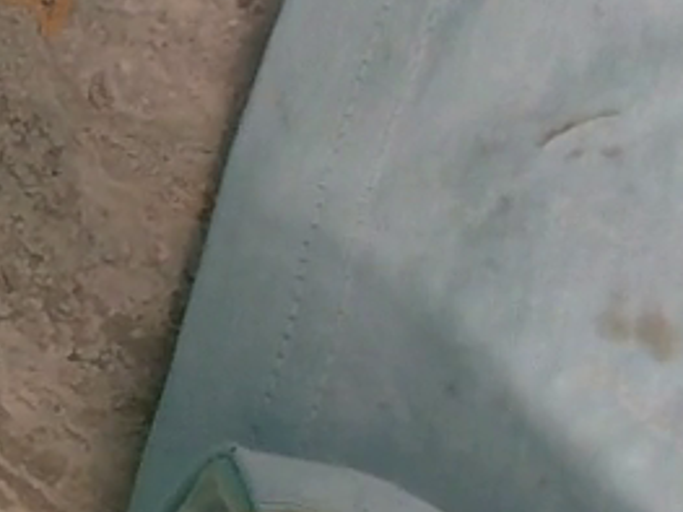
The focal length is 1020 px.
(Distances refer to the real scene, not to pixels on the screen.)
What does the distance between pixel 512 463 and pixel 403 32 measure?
0.063m

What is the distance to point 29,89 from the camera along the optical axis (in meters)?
0.123

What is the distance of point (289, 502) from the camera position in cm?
12.7

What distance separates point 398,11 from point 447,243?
0.107 feet

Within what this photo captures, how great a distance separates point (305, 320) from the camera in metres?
0.138

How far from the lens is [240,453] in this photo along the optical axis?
0.434 feet

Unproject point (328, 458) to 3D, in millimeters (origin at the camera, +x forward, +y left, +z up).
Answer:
(140, 2, -27)

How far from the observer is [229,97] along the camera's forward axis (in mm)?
132

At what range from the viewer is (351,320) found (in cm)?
14.0

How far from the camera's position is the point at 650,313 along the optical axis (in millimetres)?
157

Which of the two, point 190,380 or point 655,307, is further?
point 655,307

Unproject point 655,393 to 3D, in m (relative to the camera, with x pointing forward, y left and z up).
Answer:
(0.158, -0.047, -0.020)

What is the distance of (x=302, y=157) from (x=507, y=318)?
0.126ft

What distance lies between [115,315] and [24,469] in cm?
2.2

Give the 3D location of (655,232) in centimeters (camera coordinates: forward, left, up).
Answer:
(15.7, -4.7, 0.4)

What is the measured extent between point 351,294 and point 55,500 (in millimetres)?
47

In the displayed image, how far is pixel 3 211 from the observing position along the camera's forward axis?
123 mm

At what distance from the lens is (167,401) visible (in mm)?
131

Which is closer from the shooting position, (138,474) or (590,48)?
(138,474)

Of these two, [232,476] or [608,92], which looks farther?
[608,92]

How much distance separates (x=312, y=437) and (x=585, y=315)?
0.147 ft
